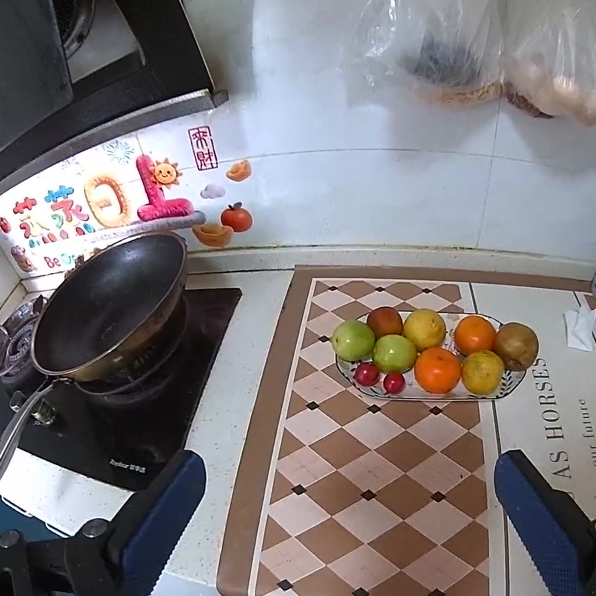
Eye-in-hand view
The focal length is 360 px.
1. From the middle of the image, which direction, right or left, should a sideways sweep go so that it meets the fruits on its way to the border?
right
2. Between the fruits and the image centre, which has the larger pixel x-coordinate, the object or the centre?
the object
